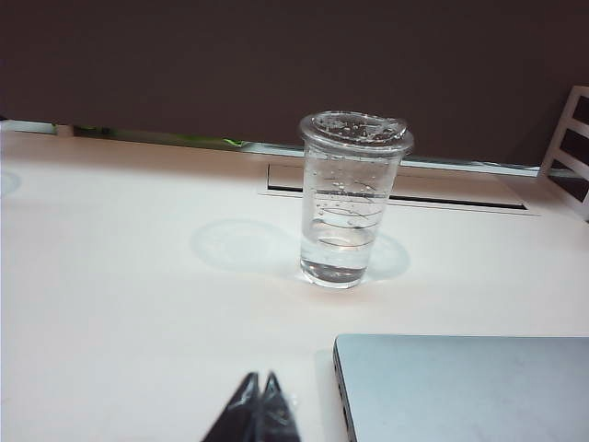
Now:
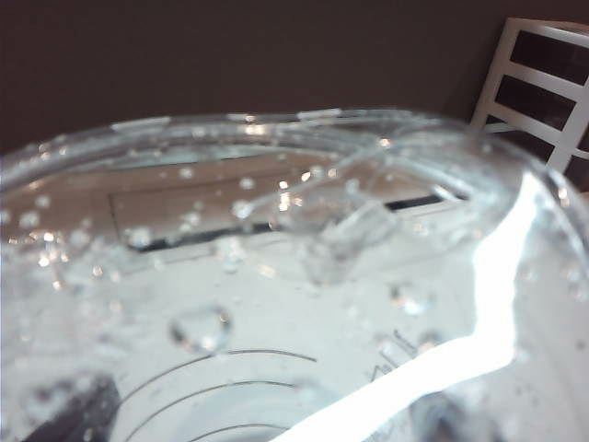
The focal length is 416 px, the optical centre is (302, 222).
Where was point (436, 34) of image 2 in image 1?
[506, 93]
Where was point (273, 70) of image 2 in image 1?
[379, 107]
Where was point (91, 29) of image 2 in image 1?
[280, 75]
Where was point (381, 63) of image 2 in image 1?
[459, 110]
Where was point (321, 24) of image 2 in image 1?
[414, 81]
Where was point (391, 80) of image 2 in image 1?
[467, 122]
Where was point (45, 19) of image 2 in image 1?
[260, 69]
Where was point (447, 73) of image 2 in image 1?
[517, 122]
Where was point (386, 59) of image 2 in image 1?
[463, 107]
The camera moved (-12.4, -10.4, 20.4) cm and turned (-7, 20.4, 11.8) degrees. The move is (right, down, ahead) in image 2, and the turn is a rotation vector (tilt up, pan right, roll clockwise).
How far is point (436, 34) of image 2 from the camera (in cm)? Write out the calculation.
Same point in image 1: (506, 93)
Lens distortion: small
With the camera's turn undone = (506, 93) rotated by (7, -20.4, -11.8) degrees = (317, 26)
Disparity in x = 317 - 436 = -119 px
Pixels from centre = 317 - 302 = 15 px
Depth = (focal length * move right - pixels from centre * move ahead) / disparity = (416 * (-12.4) - 15 * 20.4) / (-119) = (-5158.4 - 306) / (-119) = -5464.4 / (-119) = 45.9 cm
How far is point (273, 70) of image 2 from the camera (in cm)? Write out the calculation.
Same point in image 1: (379, 107)
Lens distortion: small
With the camera's turn undone = (379, 107) rotated by (7, -20.4, -11.8) degrees = (198, 50)
Disparity in x = 198 - 273 = -75 px
Pixels from centre = 198 - 302 = -104 px
Depth = (focal length * move right - pixels from centre * move ahead) / disparity = (416 * (-12.4) - (-104) * 20.4) / (-75) = (-5158.4 - (-2121.6)) / (-75) = -3036.8 / (-75) = 40.5 cm
